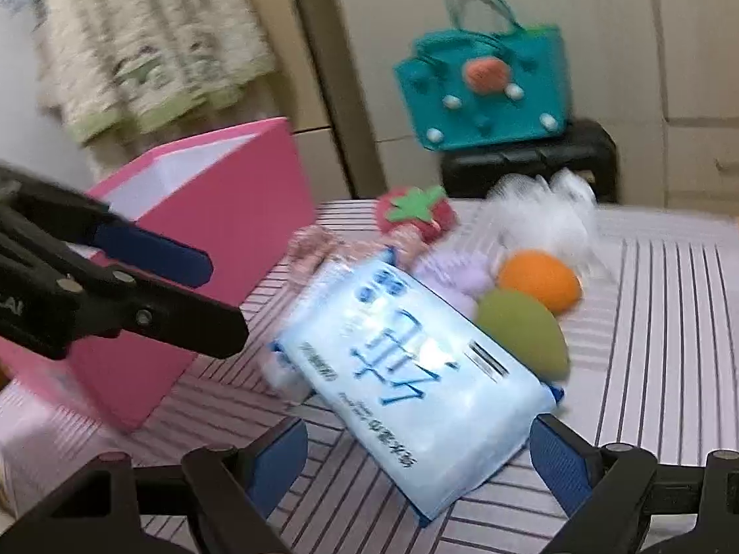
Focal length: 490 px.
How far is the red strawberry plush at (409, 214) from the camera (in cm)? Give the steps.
Real span ≈ 6.5 cm
Edges: (375, 216), (454, 213)
Span in the image = sqrt((454 - 375)^2 + (216 - 213)^2) = 79 px
Depth = focal length * real span / span in the image = 490 * 6.5 / 79 = 40.3 cm
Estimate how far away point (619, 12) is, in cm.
82.7
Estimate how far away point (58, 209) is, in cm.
16.4
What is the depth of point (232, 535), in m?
0.061
